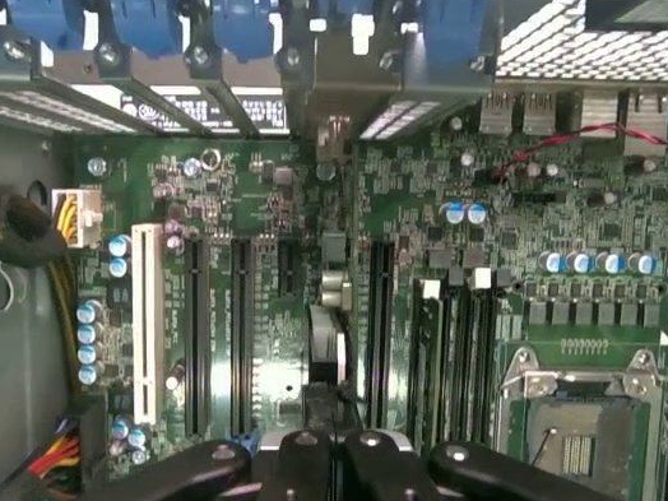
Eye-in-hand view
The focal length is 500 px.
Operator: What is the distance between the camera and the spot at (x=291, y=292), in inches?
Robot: approximately 8.8 in
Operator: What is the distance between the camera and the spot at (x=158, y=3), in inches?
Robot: approximately 3.6 in
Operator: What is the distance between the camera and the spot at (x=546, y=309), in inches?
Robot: approximately 9.1 in
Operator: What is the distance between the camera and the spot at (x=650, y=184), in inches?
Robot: approximately 9.1 in
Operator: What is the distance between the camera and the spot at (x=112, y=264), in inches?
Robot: approximately 8.4 in
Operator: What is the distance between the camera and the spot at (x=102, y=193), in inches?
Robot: approximately 8.4 in
